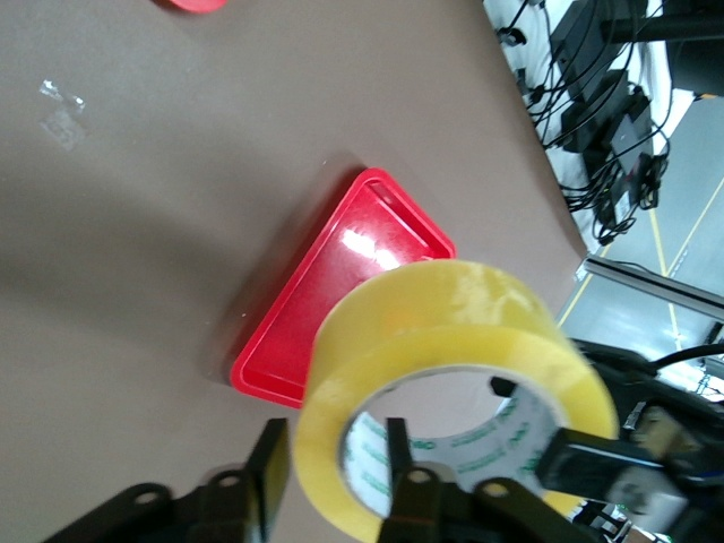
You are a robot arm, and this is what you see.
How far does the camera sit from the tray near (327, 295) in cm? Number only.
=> 63.1
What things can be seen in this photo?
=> Tape roll, red tray, table, black gripper parts, cables
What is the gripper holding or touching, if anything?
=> A roll of tape
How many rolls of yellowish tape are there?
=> One
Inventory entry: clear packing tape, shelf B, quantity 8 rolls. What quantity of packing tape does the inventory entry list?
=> The entry lists 8 rolls of packing tape.
